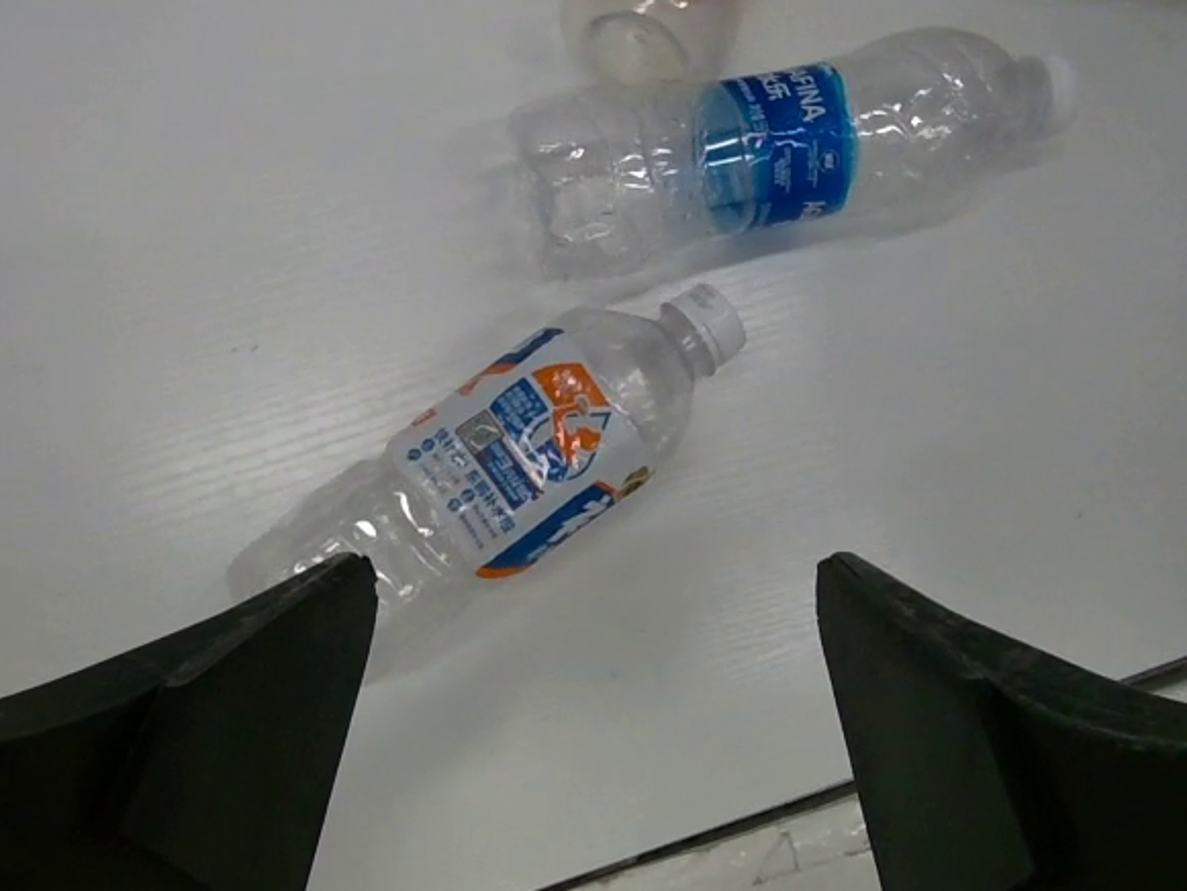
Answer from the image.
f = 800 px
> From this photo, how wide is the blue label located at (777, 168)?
5.5 centimetres
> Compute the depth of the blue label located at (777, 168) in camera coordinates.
27.9 centimetres
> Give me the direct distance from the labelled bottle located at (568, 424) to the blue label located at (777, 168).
11.7 centimetres
